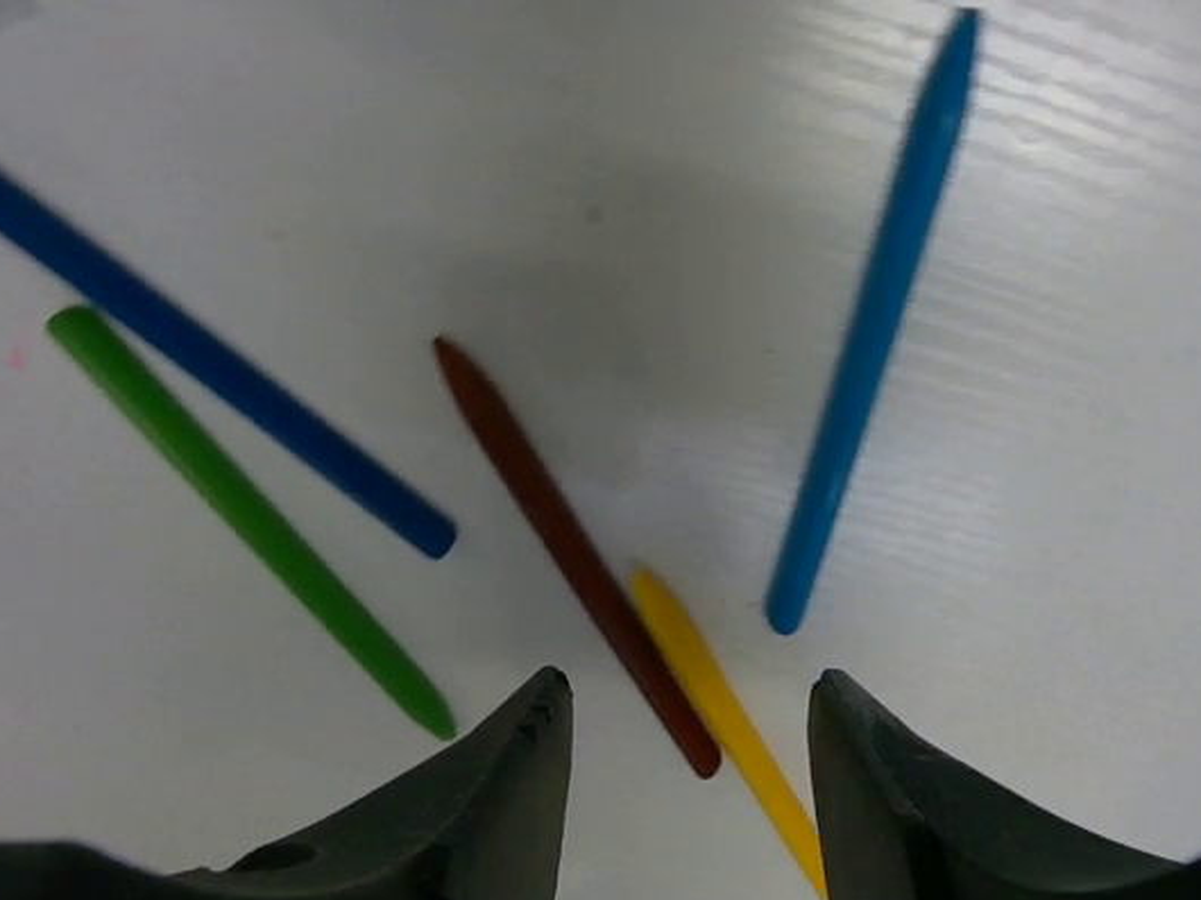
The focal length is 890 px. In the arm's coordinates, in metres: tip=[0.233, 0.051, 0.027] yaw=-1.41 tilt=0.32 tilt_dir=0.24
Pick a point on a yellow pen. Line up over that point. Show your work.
Yellow pen: pixel (667, 617)
Going straight down, the gripper lands at: (694, 558)
Error right in the image ≈ -0.007 m
Error up in the image ≈ -0.015 m
Image right, in the arm's axes = (cos(yaw), sin(yaw)) = (cos(-1.41), sin(-1.41)) = (0.160, -0.987)
Image up, in the arm's axes = (-sin(yaw), cos(yaw)) = (0.987, 0.160)
Move = error right × image right + error up × image up = -0.007 × (0.160, -0.987) + (-0.015) × (0.987, 0.160) = (-0.016, 0.005) m
Target = tip + move = (0.233, 0.051) + (-0.016, 0.005) = (0.217, 0.056) m
Distance to move = √((-0.016)² + 0.005²) = 0.017 m
Lined up already (within 0.02 m)? 0.017 < 0.02, so yes
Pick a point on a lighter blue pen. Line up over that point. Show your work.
Lighter blue pen: pixel (932, 134)
Going straight down, the gripper lands at: (694, 558)
Error right in the image ≈ 0.038 m
Error up in the image ≈ 0.081 m
Image right, in the arm's axes = (cos(yaw), sin(yaw)) = (cos(-1.41), sin(-1.41)) = (0.160, -0.987)
Image up, in the arm's axes = (-sin(yaw), cos(yaw)) = (0.987, 0.160)
Move = error right × image right + error up × image up = 0.038 × (0.160, -0.987) + 0.081 × (0.987, 0.160) = (0.086, -0.025) m
Target = tip + move = (0.233, 0.051) + (0.086, -0.025) = (0.319, 0.026) m
Distance to move = √(0.086² + (-0.025)²) = 0.090 m
Lined up already (within 0.02 m)? 0.090 ≥ 0.02, so no
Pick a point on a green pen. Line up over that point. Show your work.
Green pen: pixel (78, 327)
Going straight down, the gripper lands at: (694, 558)
Error right in the image ≈ -0.113 m
Error up in the image ≈ 0.050 m
Image right, in the arm's axes = (cos(yaw), sin(yaw)) = (cos(-1.41), sin(-1.41)) = (0.160, -0.987)
Image up, in the arm's axes = (-sin(yaw), cos(yaw)) = (0.987, 0.160)
Move = error right × image right + error up × image up = -0.113 × (0.160, -0.987) + 0.050 × (0.987, 0.160) = (0.031, 0.120) m
Target = tip + move = (0.233, 0.051) + (0.031, 0.120) = (0.264, 0.171) m
Distance to move = √(0.031² + 0.120²) = 0.124 m
Lined up already (within 0.02 m)? 0.124 ≥ 0.02, so no
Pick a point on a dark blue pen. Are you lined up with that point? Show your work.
Dark blue pen: pixel (141, 323)
Going straight down, the gripper lands at: (694, 558)
Error right in the image ≈ -0.100 m
Error up in the image ≈ 0.051 m
Image right, in the arm's axes = (cos(yaw), sin(yaw)) = (cos(-1.41), sin(-1.41)) = (0.160, -0.987)
Image up, in the arm's axes = (-sin(yaw), cos(yaw)) = (0.987, 0.160)
Move = error right × image right + error up × image up = -0.100 × (0.160, -0.987) + 0.051 × (0.987, 0.160) = (0.034, 0.107) m
Target = tip + move = (0.233, 0.051) + (0.034, 0.107) = (0.267, 0.158) m
Distance to move = √(0.034² + 0.107²) = 0.112 m
Lined up (within 0.02 m)? 0.112 ≥ 0.02, so no
